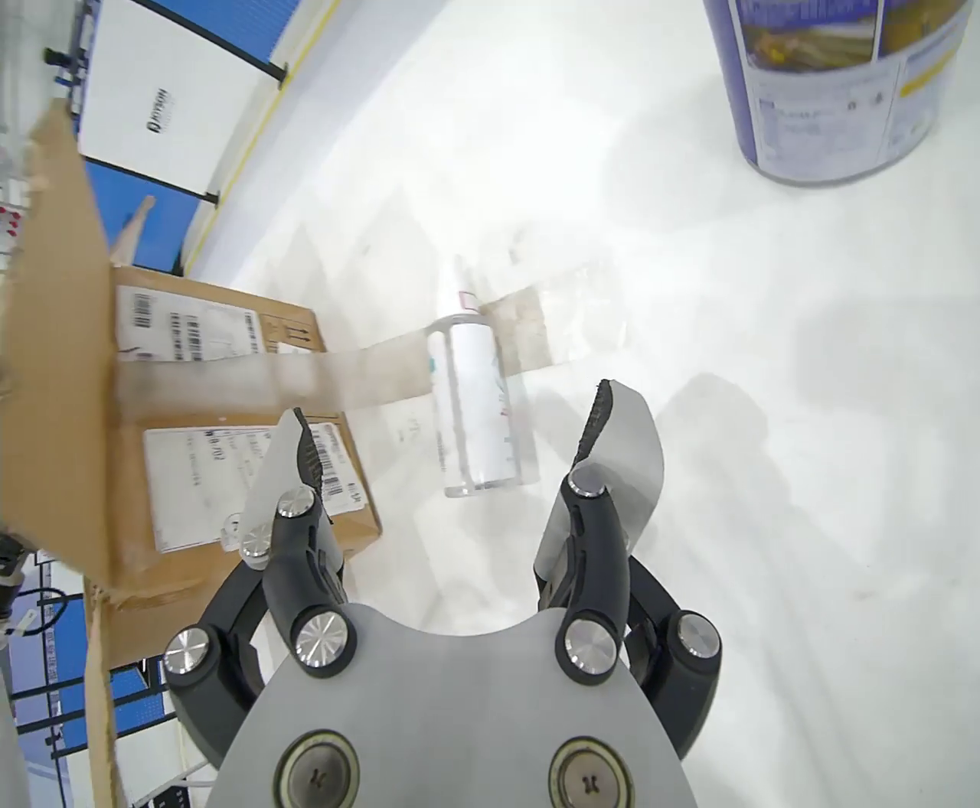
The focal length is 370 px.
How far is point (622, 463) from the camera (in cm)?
8.7
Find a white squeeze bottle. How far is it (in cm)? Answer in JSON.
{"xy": [478, 458], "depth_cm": 18.1}
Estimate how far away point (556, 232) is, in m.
0.20
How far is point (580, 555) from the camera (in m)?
0.07
